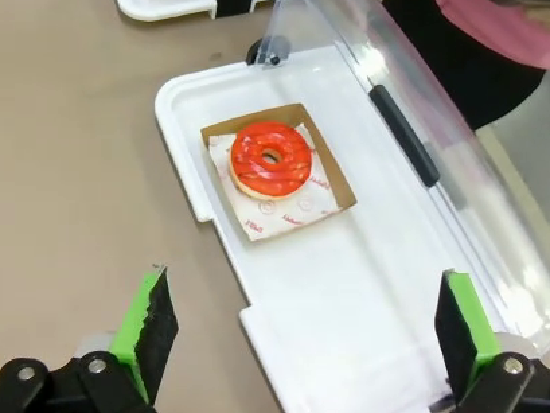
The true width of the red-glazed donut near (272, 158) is 8.8 cm.
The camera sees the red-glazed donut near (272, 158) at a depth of 53.0 cm.
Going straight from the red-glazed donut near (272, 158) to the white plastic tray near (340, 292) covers 16.2 cm.
